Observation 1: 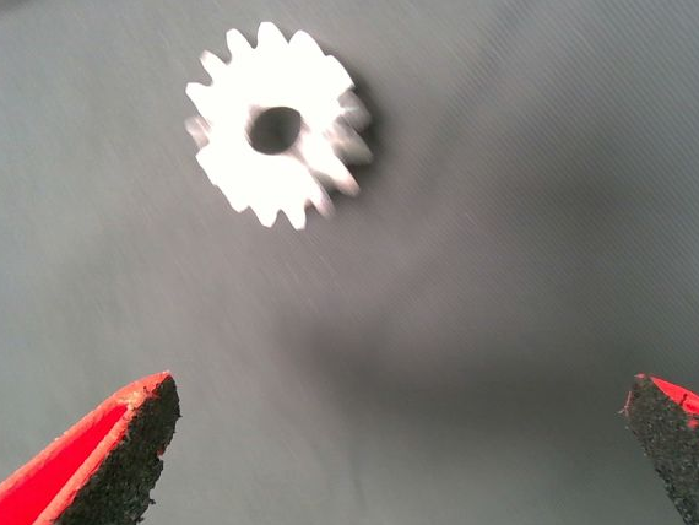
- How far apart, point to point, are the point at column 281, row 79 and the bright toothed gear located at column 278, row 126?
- 0.011 m
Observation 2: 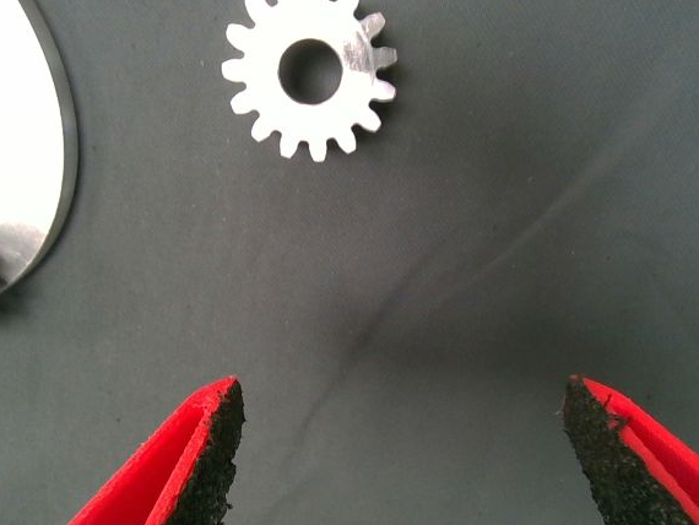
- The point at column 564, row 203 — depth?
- 0.145 m
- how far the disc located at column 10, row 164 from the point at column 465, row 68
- 0.133 m
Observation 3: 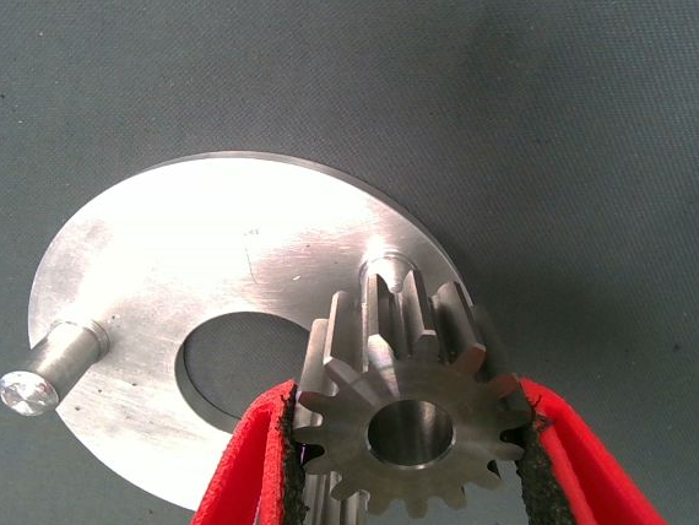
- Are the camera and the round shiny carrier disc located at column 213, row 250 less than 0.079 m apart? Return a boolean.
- false
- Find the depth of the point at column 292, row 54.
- 0.110 m
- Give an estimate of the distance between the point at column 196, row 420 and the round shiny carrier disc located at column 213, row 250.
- 0.061 m
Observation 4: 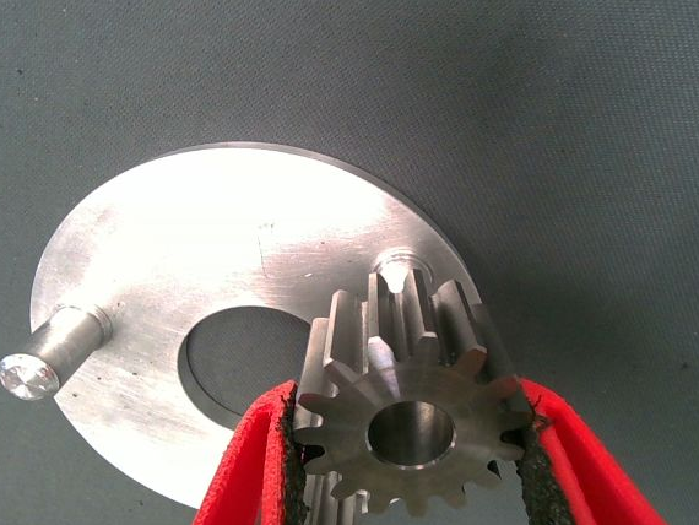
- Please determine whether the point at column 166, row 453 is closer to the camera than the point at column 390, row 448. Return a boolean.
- false
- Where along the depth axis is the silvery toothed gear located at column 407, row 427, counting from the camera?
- 0.087 m
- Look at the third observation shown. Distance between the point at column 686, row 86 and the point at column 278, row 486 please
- 0.124 m
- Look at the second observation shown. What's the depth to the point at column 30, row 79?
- 0.132 m
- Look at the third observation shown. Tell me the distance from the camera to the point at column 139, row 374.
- 0.142 m
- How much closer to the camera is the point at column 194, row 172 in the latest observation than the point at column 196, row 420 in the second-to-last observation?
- 0.036 m
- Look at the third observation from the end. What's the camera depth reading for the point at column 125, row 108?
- 0.139 m
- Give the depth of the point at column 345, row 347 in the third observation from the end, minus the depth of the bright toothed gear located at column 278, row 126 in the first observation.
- 0.050 m
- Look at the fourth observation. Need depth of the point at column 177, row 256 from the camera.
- 0.124 m
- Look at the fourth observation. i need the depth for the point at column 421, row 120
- 0.113 m
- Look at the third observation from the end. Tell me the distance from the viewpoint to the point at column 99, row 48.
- 0.134 m
